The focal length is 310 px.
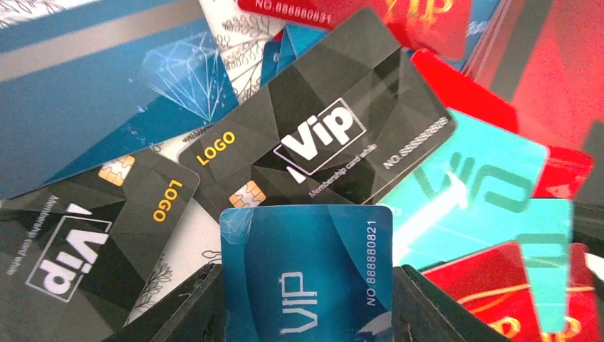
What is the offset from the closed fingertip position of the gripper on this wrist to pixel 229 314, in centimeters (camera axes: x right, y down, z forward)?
(-2.5, 1.1, 0.0)

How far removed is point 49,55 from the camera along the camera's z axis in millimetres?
103

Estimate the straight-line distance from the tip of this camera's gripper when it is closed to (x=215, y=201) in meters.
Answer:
0.042

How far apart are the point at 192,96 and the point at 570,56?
0.147 m

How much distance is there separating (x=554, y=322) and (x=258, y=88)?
0.484ft

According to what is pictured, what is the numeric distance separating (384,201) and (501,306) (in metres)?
0.063

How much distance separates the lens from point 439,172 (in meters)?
0.113

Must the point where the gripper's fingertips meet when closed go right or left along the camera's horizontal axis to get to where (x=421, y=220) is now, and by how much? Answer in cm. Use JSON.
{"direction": "right", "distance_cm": 4.2}

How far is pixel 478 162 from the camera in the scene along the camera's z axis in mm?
115

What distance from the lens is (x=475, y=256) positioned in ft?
0.382

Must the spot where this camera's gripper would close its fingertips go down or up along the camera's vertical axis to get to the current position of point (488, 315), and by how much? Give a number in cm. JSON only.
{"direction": "down", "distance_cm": 2.2}

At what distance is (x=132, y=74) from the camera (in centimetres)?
10.5

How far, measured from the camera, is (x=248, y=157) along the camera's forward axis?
0.352 ft

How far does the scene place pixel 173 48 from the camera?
4.22 inches

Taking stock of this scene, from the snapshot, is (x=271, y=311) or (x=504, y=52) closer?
(x=271, y=311)

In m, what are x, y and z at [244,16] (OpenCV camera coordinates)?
(-0.021, -0.056, 0.111)

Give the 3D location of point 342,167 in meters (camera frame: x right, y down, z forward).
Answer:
(0.014, -0.001, 0.109)

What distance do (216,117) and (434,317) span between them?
8.7cm

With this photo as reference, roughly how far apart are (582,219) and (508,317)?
0.170ft

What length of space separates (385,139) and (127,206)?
0.092 metres

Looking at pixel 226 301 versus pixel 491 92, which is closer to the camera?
pixel 226 301

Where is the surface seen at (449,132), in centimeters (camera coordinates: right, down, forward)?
(5.3, -1.4, 11.1)

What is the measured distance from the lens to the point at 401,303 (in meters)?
0.085

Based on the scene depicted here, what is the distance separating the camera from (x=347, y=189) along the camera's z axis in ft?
0.357
